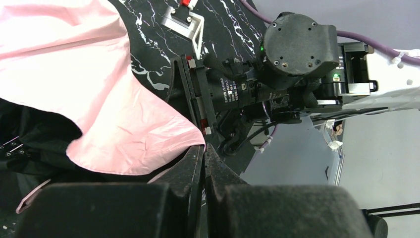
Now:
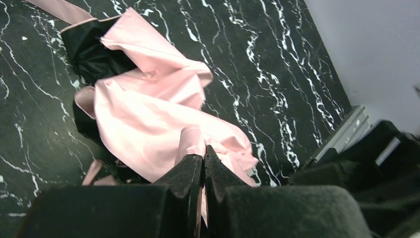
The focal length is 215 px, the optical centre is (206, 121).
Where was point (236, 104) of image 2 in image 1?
[139, 23]
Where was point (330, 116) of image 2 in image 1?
[250, 41]
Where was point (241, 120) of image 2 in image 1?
[150, 41]
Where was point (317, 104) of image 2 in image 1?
[235, 28]
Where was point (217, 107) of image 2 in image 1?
hidden
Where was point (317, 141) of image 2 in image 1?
hidden
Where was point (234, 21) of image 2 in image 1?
out of view
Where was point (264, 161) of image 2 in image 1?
hidden
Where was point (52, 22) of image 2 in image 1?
out of view
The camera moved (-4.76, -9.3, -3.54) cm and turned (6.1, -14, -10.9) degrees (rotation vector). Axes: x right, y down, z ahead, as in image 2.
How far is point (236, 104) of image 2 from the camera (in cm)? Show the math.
Match in image 1: (139, 23)
Lens distortion: small
Without the rotation = (139, 23) rotated by (-6.1, 14, 10.9) degrees = (211, 47)
Disparity in y = 47 - 104 = -57 px
Pixels from centre = 47 - 121 = -74 px
Depth = (focal length * move down - pixels from centre * move ahead) / disparity = (215 * (-9.3) - (-74) * (-3.54)) / (-57) = (-1999.5 - 261.96) / (-57) = -2261.46 / (-57) = 39.7 cm
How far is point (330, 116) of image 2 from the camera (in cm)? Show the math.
Match in image 1: (250, 41)
Lens distortion: small
Without the rotation = (250, 41) rotated by (-6.1, 14, 10.9) degrees = (320, 75)
Disparity in y = 75 - 116 = -41 px
Pixels from centre = 75 - 121 = -46 px
Depth = (focal length * move down - pixels from centre * move ahead) / disparity = (215 * (-9.3) - (-46) * (-3.54)) / (-41) = (-1999.5 - 162.84) / (-41) = -2162.34 / (-41) = 52.7 cm
